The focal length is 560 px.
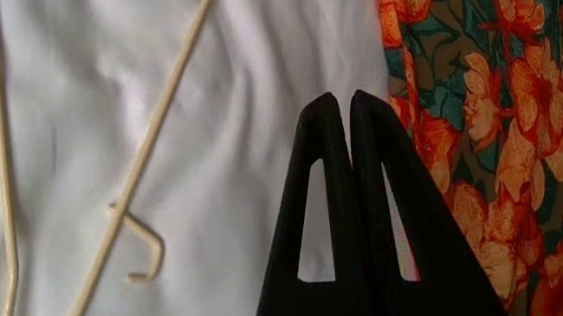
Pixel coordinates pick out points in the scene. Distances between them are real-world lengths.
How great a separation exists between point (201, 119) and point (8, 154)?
8.8cm

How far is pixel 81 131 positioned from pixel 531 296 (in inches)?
15.28

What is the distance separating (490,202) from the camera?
1.379ft

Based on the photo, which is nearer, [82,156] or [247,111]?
[82,156]

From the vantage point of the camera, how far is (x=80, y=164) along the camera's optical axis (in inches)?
9.31

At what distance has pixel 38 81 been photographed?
226mm

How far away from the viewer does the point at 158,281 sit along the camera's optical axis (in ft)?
0.845

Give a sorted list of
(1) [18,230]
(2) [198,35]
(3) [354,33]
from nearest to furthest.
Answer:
(1) [18,230] < (2) [198,35] < (3) [354,33]

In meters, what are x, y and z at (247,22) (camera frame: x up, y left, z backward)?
(0.071, 0.018, -0.292)

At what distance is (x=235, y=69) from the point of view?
286mm

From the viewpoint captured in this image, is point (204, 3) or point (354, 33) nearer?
point (204, 3)

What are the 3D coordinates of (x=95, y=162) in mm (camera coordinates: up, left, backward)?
(-2, 79, -241)

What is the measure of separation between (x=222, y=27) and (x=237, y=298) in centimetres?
13.7

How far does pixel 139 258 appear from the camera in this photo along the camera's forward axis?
252mm

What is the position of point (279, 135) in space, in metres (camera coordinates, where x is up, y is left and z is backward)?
(0.012, 0.001, -0.303)

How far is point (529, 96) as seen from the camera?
450 mm

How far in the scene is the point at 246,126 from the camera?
289 mm

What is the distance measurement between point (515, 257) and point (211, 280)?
0.263m

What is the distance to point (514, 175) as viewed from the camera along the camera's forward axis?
43.2cm

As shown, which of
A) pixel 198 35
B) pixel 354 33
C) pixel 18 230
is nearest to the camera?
pixel 18 230

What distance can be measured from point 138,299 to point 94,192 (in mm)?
52

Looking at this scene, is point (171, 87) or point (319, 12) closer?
point (171, 87)

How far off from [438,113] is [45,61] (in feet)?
0.852
